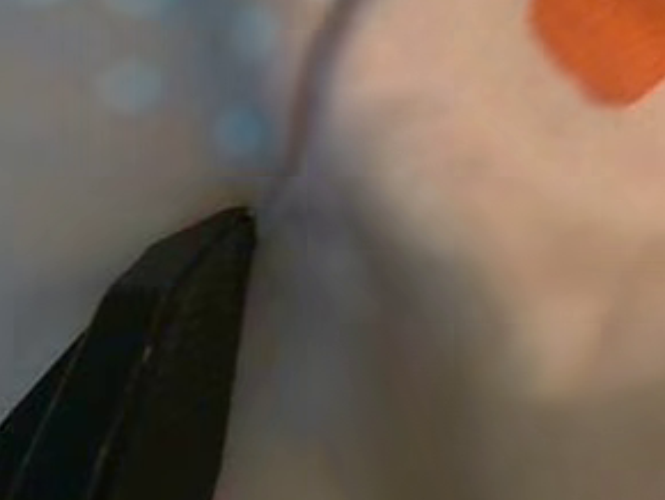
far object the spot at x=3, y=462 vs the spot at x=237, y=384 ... the spot at x=237, y=384
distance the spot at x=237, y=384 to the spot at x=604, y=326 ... 4 cm
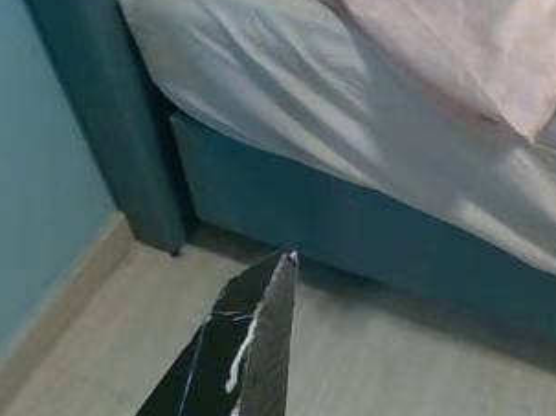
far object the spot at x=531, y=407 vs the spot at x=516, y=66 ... the spot at x=531, y=407
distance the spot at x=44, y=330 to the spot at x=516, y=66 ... 73 cm
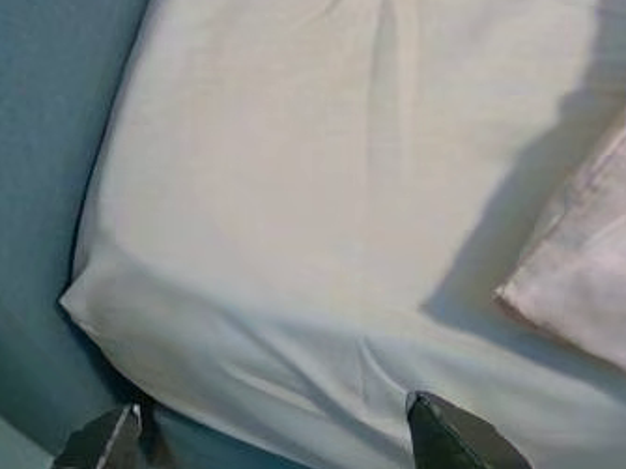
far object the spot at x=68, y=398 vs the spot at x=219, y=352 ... the spot at x=68, y=398
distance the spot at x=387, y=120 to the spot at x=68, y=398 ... 26 cm
